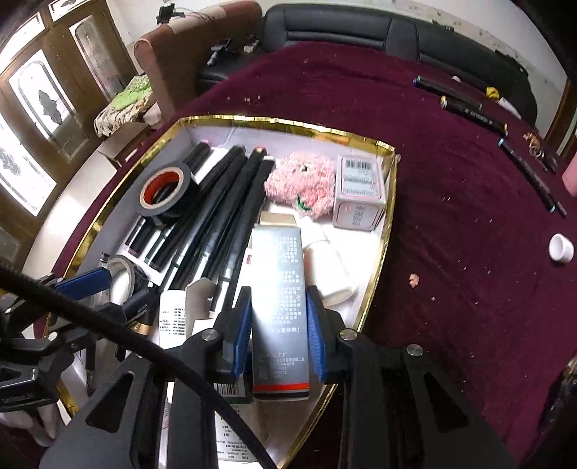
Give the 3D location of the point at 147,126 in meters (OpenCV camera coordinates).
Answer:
(-0.660, -0.560, 0.884)

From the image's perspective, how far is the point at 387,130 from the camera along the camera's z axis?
0.710 feet

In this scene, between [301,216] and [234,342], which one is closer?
[234,342]

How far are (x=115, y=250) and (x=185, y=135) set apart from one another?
154 millimetres

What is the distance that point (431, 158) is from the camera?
0.191 m

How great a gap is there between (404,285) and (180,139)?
0.880 feet

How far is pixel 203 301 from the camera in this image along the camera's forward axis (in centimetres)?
13.6

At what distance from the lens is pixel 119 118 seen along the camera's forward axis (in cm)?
126.9

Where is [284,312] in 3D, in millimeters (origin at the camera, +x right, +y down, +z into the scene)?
(3, 34, 97)

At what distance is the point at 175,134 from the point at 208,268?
0.168 metres

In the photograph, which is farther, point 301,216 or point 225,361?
point 301,216

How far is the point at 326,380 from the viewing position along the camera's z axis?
65 mm

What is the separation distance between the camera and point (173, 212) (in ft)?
0.567

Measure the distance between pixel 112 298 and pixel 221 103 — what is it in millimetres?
303

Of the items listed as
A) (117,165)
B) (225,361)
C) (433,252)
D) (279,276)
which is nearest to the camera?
(225,361)

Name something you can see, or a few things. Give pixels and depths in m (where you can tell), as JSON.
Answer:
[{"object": "small box", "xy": [359, 191], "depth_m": 0.143}, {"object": "white cap", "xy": [560, 247]}, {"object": "tall grey box", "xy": [279, 281], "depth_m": 0.103}]

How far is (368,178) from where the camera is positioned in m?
0.147

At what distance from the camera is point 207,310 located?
13.7 cm
